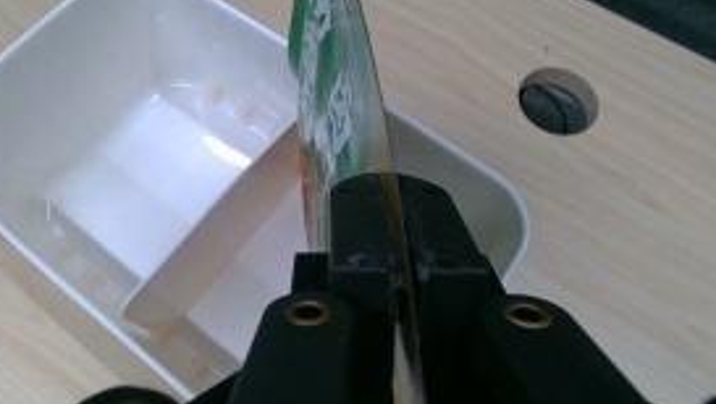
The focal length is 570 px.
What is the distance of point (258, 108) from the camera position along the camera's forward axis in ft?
1.088

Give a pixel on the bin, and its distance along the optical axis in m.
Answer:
(72,111), 0.295 m

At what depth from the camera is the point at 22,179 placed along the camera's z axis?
0.948 feet

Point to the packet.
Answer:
(337, 87)

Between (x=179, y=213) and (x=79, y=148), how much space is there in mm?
68

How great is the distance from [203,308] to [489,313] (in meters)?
0.250

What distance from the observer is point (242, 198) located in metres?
0.269

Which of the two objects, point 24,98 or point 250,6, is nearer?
point 24,98

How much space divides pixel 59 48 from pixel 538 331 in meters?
0.275

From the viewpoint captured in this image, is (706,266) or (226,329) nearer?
(226,329)

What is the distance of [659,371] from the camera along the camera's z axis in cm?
30.1

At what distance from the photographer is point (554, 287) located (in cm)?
31.4

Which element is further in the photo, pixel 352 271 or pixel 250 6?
pixel 250 6

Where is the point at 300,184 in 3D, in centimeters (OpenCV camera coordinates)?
(-3.3, -1.0, 32.5)

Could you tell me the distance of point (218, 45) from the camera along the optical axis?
30.1 cm

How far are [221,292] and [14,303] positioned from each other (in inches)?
4.38

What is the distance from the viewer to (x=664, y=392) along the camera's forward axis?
297 millimetres

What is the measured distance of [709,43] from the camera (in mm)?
1240

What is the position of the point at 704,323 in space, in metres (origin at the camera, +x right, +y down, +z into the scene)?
(0.181, 0.064, 0.311)
